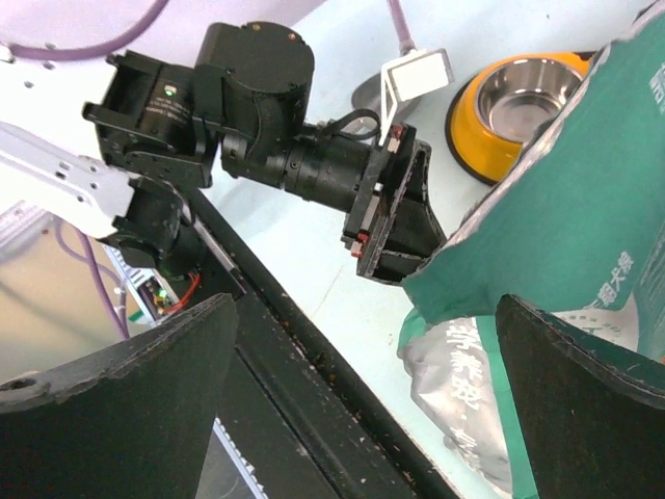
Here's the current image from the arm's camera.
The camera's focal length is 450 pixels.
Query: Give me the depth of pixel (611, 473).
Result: 76 millimetres.
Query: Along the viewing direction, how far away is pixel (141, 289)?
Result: 623 millimetres.
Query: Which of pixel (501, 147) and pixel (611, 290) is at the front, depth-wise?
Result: Pixel (611, 290).
